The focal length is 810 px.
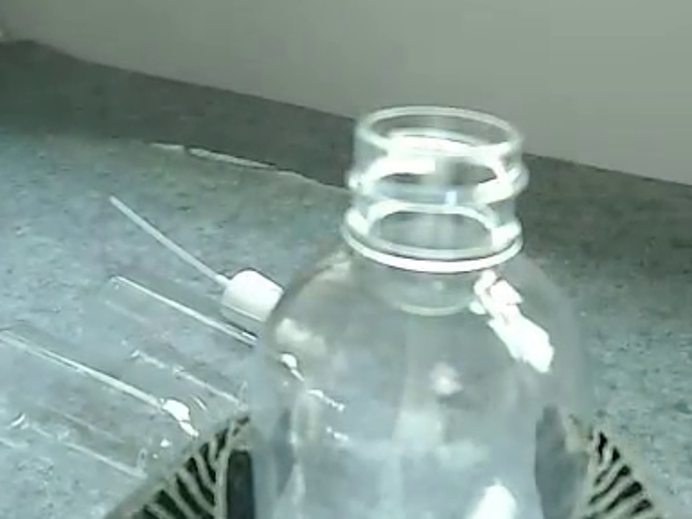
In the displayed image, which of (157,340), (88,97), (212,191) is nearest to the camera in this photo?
(157,340)

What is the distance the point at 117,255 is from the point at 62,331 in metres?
0.063

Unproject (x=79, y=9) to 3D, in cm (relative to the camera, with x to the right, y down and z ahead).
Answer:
(-21.3, -20.0, 67.1)

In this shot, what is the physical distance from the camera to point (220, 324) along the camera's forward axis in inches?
14.30

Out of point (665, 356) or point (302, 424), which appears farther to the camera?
point (665, 356)

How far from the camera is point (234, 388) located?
325mm

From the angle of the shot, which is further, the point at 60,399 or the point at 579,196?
the point at 579,196

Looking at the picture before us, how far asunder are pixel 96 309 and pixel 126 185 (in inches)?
5.05

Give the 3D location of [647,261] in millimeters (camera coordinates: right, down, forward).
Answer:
(146, 1, 385)

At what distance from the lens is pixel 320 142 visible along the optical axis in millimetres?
527

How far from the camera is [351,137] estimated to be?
1.742 feet

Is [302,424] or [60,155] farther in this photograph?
[60,155]

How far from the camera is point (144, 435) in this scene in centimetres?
30.5

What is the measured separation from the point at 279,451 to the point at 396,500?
1.7cm

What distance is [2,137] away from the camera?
0.562 m

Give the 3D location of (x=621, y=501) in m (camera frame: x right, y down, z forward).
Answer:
(0.035, 0.031, 0.100)

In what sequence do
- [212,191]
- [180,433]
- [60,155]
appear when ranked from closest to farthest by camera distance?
[180,433]
[212,191]
[60,155]

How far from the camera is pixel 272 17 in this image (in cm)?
56.3

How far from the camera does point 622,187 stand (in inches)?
17.66

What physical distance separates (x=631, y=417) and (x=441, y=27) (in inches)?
11.19

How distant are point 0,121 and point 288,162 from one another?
0.734ft

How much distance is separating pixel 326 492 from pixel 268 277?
290mm

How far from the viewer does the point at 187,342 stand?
0.353m
